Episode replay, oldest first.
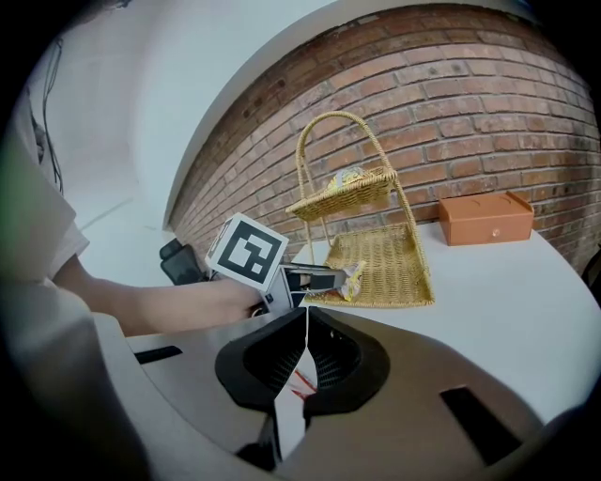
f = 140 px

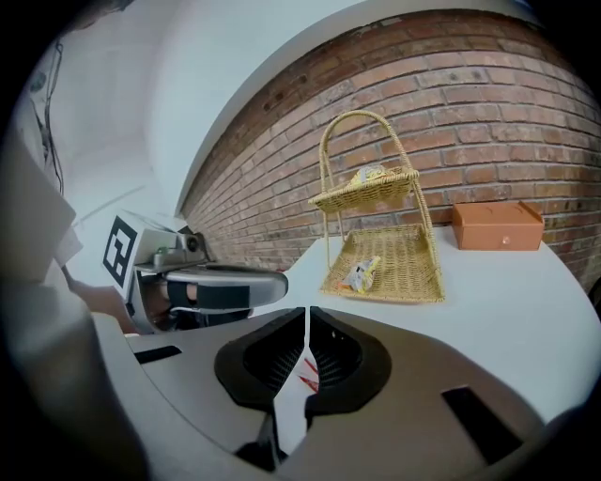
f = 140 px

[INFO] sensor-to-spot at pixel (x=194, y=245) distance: 140mm
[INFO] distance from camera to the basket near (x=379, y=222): 479mm
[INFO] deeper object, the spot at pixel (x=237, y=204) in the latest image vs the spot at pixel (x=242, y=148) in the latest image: the spot at pixel (x=237, y=204) in the latest image
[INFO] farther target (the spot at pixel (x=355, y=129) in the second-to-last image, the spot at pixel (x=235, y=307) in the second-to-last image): the spot at pixel (x=355, y=129) in the second-to-last image
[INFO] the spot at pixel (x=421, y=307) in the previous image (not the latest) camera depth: 192mm
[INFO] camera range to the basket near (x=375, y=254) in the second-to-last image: 343mm
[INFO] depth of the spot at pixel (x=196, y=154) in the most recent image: 645mm
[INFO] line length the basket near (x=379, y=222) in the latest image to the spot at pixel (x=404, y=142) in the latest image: 276mm
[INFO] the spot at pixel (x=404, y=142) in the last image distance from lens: 317mm
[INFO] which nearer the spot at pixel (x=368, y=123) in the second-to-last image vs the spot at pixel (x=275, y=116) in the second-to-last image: the spot at pixel (x=368, y=123) in the second-to-last image
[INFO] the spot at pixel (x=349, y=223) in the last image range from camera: 546mm
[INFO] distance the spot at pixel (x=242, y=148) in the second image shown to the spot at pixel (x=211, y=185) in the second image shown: 545mm
